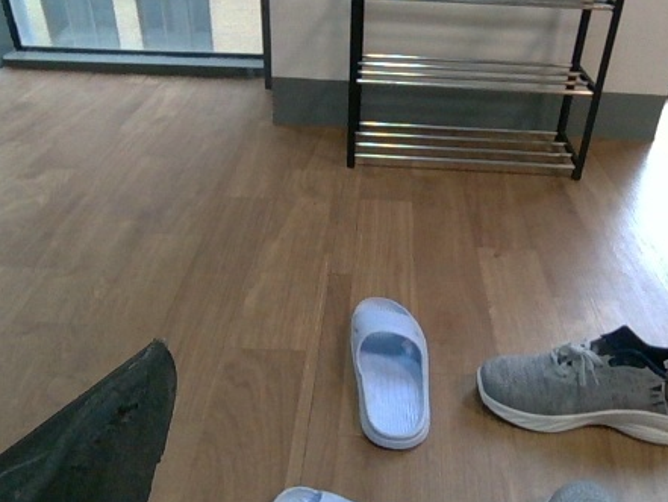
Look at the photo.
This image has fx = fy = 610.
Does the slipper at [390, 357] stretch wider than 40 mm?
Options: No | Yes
Yes
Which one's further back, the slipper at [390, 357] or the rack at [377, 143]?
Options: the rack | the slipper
the rack
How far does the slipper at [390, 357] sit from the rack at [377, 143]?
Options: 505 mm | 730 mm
730 mm
